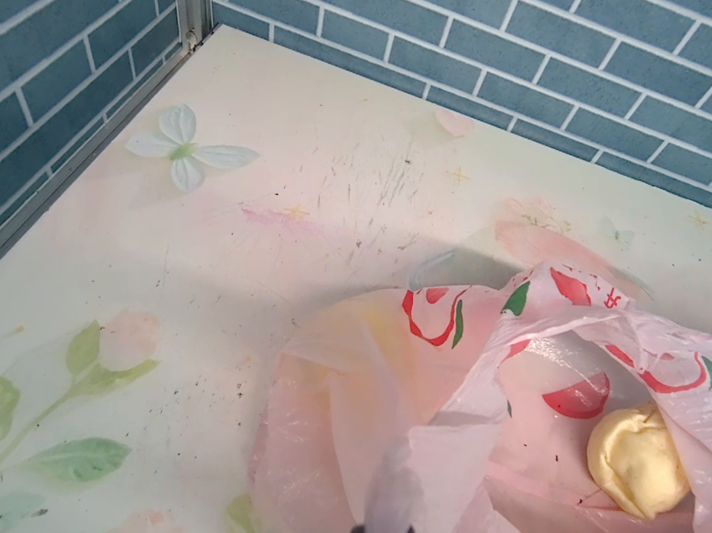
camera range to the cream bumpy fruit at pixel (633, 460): 304 millimeters
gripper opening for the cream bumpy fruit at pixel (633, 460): 55 millimeters
